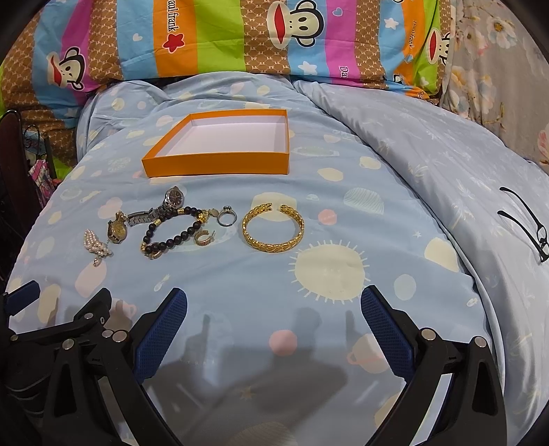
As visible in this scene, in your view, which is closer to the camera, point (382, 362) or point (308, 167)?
point (382, 362)

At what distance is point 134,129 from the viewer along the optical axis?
439 millimetres

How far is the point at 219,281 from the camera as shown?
16.6 cm

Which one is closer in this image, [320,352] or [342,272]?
[320,352]

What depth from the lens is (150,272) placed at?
0.557ft

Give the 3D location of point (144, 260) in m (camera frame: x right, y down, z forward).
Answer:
(-0.125, 0.035, 0.178)

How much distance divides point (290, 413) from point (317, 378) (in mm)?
31

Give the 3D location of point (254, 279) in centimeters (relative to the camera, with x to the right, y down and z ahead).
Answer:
(-1.6, 4.6, 16.9)

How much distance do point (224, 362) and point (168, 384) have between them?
0.046 m

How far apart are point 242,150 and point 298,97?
0.326 m

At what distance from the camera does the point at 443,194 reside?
0.209 m

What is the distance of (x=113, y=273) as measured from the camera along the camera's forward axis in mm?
165

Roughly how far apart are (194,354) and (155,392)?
45mm

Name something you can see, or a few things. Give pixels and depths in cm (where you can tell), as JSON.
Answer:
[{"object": "striped monkey-print pillow", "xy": [238, 34]}, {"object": "bangle", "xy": [273, 228]}, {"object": "empty orange box", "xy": [217, 164], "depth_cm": 26.0}]

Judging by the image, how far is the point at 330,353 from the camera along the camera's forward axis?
124 millimetres

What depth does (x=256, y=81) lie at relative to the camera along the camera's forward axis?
50.9 centimetres

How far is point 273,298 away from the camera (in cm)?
15.7

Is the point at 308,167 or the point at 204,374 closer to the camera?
the point at 204,374
